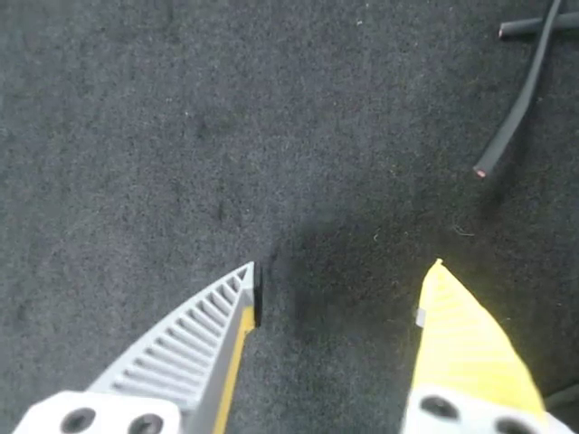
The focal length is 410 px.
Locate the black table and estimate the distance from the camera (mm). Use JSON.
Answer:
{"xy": [137, 136], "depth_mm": 148}

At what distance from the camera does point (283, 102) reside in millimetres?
145

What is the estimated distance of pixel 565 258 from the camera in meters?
0.140

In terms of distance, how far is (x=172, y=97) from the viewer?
5.81 inches

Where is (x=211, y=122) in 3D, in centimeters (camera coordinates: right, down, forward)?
(-2.5, -3.2, 14.7)

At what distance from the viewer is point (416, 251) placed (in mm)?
143

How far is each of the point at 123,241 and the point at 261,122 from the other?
6.6cm

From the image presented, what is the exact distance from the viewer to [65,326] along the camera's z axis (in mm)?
151

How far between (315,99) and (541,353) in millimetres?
117

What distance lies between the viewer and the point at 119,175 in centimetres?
14.9

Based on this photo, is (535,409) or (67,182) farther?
(67,182)

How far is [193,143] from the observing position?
0.147 m

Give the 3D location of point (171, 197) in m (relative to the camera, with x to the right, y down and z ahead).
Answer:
(-0.039, -0.005, 0.148)

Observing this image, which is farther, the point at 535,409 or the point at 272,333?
the point at 272,333

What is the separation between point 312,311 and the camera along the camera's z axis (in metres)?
0.145

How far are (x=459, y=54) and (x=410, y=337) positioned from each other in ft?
0.325

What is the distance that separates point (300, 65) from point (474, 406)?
0.115m

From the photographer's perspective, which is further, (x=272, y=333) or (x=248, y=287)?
(x=272, y=333)
